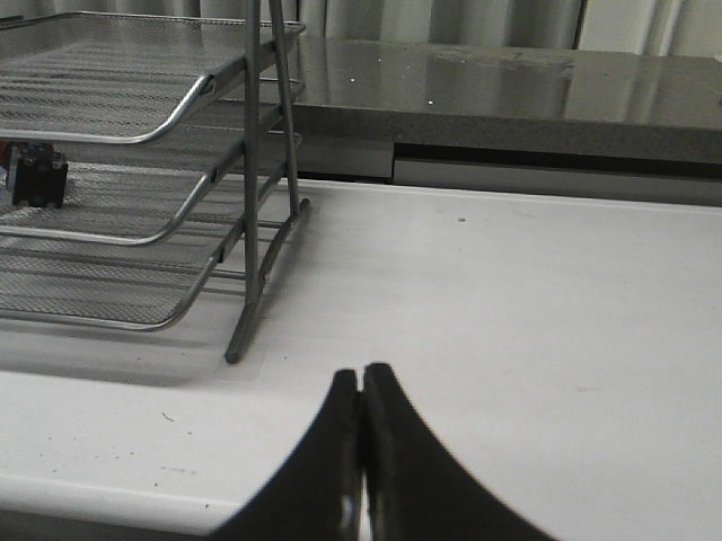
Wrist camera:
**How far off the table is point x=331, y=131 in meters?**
0.064

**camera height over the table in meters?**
0.258

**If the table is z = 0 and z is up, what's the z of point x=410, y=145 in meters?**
0.050

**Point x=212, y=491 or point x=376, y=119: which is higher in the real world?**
point x=376, y=119

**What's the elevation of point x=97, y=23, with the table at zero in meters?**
0.174

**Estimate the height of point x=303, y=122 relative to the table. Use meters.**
0.071

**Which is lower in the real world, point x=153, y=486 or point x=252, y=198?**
point x=153, y=486

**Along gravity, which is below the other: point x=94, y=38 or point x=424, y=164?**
point x=424, y=164

